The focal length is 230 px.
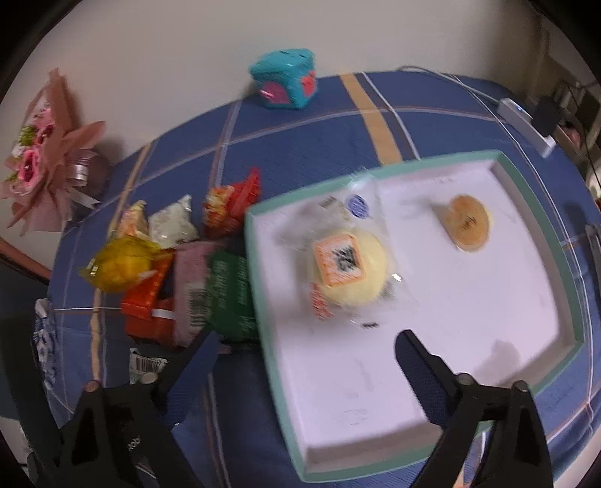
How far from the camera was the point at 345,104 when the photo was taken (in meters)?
0.27

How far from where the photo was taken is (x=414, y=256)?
0.18m

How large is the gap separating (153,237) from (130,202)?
0.560 feet

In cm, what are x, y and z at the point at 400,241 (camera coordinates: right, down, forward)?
(8.3, -2.0, 18.7)

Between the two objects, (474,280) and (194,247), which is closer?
(474,280)

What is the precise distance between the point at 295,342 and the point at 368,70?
17.99 inches

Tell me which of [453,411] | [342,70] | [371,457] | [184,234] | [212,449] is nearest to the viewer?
[453,411]

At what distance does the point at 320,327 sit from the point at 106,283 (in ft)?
0.74

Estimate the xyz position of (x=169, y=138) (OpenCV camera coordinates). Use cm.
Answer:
(-26.9, -25.1, 35.2)

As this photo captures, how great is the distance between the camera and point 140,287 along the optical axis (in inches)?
7.74

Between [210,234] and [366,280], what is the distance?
0.439 feet

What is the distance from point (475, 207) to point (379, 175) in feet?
0.30

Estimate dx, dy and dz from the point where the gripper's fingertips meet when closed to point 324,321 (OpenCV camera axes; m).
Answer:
(0.015, 0.009, 0.049)

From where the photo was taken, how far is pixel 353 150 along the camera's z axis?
233mm

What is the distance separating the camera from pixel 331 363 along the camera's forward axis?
0.17 metres

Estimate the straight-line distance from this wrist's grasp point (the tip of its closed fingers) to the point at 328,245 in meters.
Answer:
0.05

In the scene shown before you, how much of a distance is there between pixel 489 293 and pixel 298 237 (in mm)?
183

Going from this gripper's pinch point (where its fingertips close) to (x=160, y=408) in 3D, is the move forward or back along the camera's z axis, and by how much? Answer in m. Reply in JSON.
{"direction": "back", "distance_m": 0.075}

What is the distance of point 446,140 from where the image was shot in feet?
0.70

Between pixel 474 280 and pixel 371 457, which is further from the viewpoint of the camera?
pixel 474 280

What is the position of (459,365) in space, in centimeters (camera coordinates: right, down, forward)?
(12.4, 8.0, 14.1)

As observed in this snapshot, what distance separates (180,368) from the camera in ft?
0.23

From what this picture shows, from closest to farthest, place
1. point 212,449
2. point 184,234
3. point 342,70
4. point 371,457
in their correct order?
1. point 371,457
2. point 212,449
3. point 184,234
4. point 342,70

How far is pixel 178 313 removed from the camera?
0.18 metres

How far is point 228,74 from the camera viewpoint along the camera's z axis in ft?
0.97

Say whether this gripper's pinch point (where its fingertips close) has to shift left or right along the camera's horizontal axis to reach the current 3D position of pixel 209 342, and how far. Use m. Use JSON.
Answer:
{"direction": "left", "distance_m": 0.043}

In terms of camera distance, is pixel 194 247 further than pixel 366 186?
Yes
